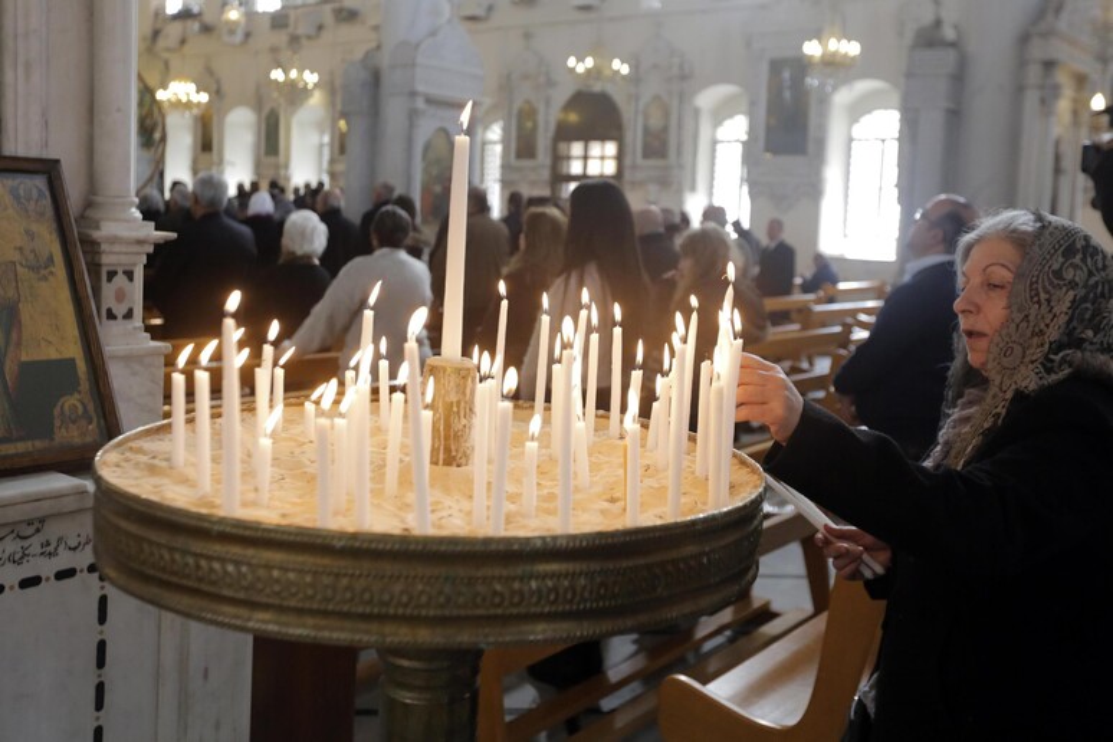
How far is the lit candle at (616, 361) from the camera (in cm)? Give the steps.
Endpoints: (618, 303), (615, 438)
Actual span ≈ 20.6 cm
Span in pixels = √((618 − 615)² + (438 − 303)²) = 135 px
Focal length ≈ 1260 px
Depth = focal length × actual span ÷ span in pixels = 1260 × 20.6 ÷ 135 = 192.3 cm
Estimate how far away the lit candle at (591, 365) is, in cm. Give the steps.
Endpoints: (594, 303), (588, 445)
Actual span ≈ 20.7 cm
Span in pixels = √((594 − 588)² + (445 − 303)²) = 142 px
Depth = focal length × actual span ÷ span in pixels = 1260 × 20.7 ÷ 142 = 183.7 cm
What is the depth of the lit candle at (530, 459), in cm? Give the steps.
Endpoints: (534, 413), (528, 516)
Actual span ≈ 11.2 cm
Span in pixels = √((534 − 528)² + (516 − 413)²) = 103 px
Depth = focal length × actual span ÷ span in pixels = 1260 × 11.2 ÷ 103 = 137.0 cm
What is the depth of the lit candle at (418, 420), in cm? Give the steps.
Endpoints: (415, 310), (418, 533)
Actual span ≈ 22.2 cm
Span in pixels = √((418 − 415)² + (533 − 310)²) = 223 px
Depth = focal length × actual span ÷ span in pixels = 1260 × 22.2 ÷ 223 = 125.4 cm
